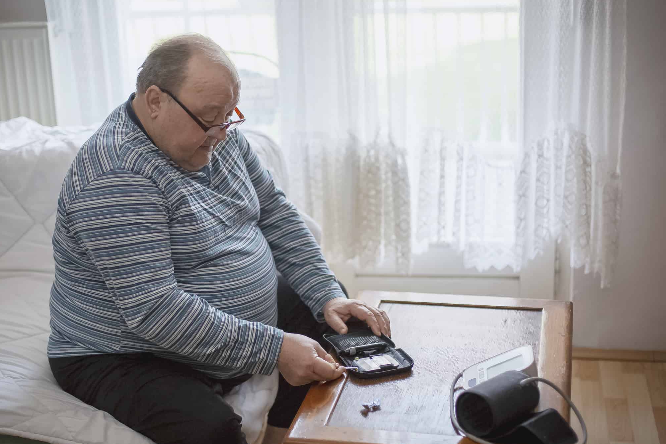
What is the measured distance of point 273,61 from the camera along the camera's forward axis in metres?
2.02

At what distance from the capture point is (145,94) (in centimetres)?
116

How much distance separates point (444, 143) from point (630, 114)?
545mm

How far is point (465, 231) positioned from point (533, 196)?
23cm

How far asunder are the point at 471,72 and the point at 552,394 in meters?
1.12

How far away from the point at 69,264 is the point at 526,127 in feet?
4.26

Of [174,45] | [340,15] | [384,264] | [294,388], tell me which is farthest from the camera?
[384,264]

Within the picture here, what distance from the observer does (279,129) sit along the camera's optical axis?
204cm

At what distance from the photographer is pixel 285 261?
1.48 metres

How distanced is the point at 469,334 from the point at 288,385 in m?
0.44

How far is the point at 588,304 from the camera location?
2074 millimetres

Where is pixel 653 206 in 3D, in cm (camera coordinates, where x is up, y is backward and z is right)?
(5, -196, 97)

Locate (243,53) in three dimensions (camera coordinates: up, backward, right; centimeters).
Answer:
(53, -202, -28)

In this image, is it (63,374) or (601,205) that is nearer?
(63,374)

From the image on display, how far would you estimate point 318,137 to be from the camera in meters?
1.97

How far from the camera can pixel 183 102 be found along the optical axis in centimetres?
114

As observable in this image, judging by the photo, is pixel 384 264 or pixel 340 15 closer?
pixel 340 15

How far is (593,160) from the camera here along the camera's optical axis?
1878 mm

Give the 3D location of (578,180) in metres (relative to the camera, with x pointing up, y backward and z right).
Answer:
(0.12, -1.86, 0.71)

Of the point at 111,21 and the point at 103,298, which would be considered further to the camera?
the point at 111,21

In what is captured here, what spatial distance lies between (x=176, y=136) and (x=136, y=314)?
1.07 feet

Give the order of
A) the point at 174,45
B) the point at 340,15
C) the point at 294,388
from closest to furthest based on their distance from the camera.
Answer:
the point at 174,45
the point at 294,388
the point at 340,15

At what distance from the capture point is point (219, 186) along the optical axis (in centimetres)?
131
